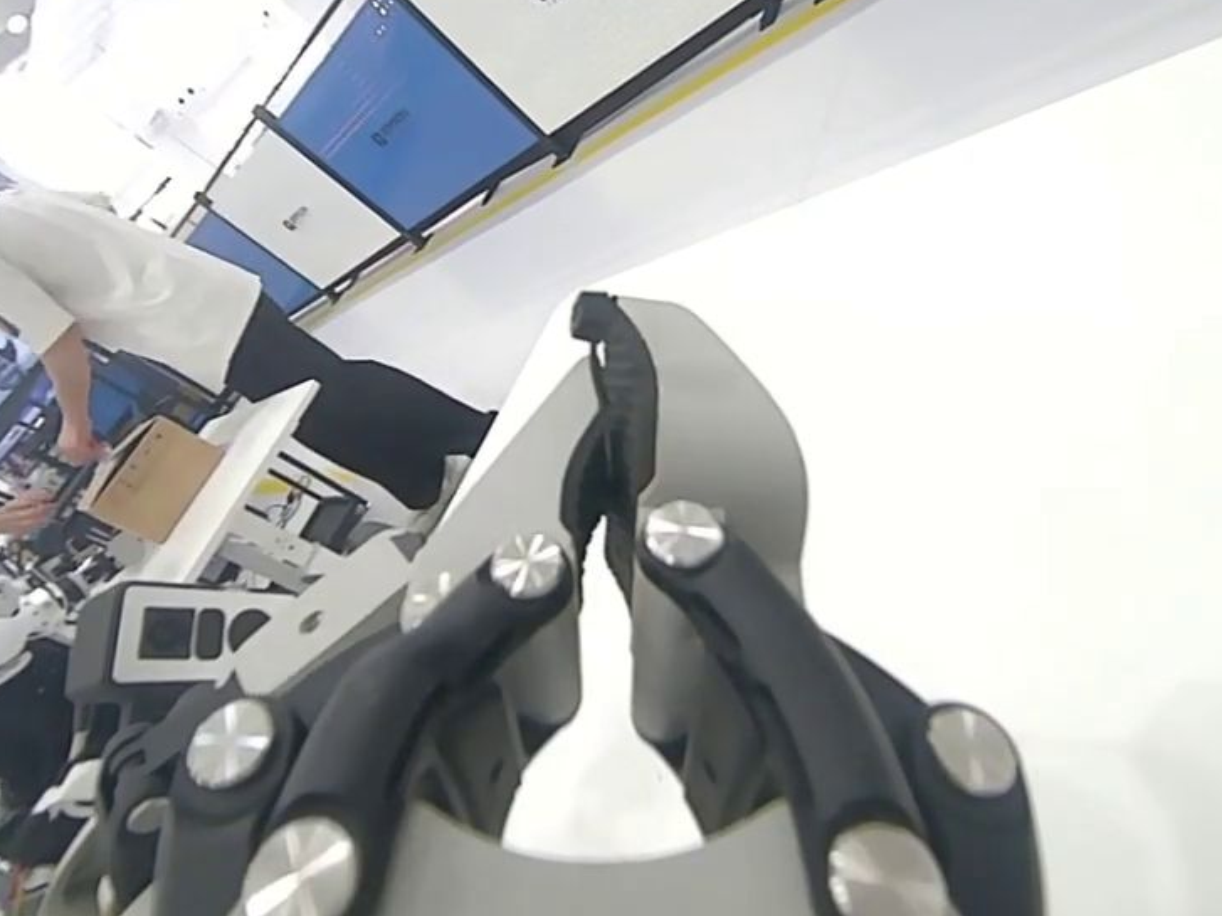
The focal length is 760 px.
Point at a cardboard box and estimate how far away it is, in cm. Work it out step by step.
Position in the image: (158, 471)
Opposite edges: (116, 527), (186, 428)
Size in pixels = √((186 - 116)² + (527 - 428)²) = 121 px
Actual size ≈ 24.3 cm
Distance = focal length × actual size / size in pixels = 760 × 24.3 / 121 = 152.6 cm
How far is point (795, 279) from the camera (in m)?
0.502
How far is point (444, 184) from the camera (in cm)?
373.1
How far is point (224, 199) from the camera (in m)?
4.456
